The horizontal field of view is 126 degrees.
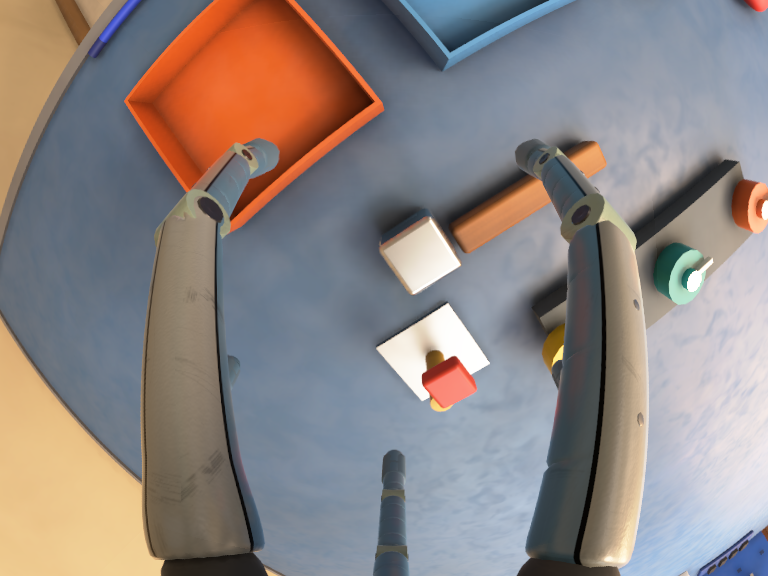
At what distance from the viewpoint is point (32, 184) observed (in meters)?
0.240

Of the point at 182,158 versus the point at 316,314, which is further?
the point at 316,314

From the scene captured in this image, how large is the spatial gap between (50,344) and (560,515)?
1.856 ft

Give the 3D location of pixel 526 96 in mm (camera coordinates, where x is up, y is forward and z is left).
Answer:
(138, 211, -103)

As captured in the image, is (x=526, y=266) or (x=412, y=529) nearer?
(x=526, y=266)

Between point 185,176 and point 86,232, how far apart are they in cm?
16.8

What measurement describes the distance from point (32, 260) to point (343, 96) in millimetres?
426

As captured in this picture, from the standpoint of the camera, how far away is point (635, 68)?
19.1 centimetres

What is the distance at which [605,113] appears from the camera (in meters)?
0.209

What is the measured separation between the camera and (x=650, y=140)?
0.696 ft

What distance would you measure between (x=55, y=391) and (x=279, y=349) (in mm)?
438

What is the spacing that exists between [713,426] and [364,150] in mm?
616

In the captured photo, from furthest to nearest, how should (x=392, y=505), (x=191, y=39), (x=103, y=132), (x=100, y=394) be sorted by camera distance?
(x=100, y=394), (x=103, y=132), (x=191, y=39), (x=392, y=505)

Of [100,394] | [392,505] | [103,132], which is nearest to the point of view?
[392,505]

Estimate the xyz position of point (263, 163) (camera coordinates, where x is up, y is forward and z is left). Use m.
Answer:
(0.048, 0.124, 0.047)

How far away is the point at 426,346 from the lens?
28.2cm

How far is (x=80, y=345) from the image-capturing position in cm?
31.5

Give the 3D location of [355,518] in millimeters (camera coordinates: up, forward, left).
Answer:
(-308, 394, 38)

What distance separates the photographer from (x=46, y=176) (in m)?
0.237

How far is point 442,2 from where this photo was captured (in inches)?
7.29

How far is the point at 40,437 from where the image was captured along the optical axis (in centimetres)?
32.2

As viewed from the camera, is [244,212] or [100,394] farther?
[100,394]

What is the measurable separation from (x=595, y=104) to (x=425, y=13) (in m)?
0.144
